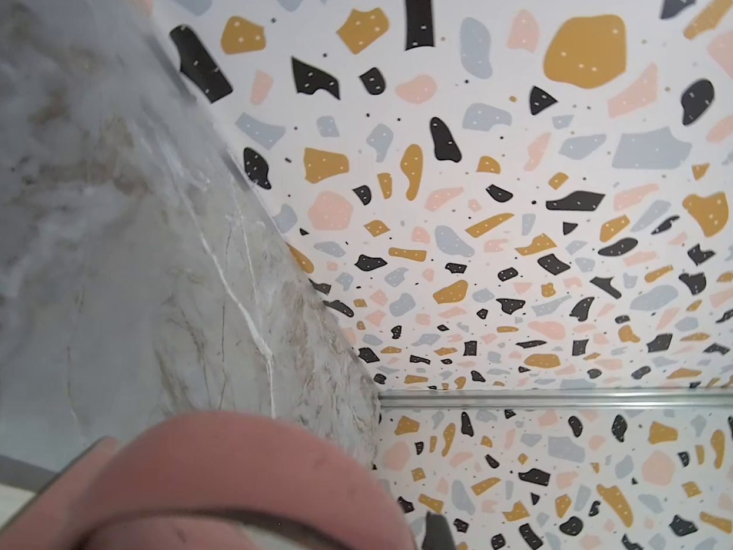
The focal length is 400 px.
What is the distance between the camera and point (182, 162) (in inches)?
13.95

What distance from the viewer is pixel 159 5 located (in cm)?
35.3

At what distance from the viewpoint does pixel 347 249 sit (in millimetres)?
538

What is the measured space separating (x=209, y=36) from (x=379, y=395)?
0.681 m

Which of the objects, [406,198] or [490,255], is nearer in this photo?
[406,198]

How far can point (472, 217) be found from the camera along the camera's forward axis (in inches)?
18.18

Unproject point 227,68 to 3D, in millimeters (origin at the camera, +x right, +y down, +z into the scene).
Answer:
(-117, -166, 381)

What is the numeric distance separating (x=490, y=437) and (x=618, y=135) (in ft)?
1.981

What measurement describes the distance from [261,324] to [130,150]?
19.1cm

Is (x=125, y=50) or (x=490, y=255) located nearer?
(x=125, y=50)

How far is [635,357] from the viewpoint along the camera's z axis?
2.086ft

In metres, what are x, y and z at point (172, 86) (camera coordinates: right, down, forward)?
(-0.152, -0.139, 0.357)

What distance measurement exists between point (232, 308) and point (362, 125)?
0.206m

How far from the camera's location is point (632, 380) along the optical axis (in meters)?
0.692

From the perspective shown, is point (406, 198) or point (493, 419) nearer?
point (406, 198)

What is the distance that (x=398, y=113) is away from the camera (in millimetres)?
383

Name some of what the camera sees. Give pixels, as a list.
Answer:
- pink wall (236, 476)

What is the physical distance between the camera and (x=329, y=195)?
47.3cm
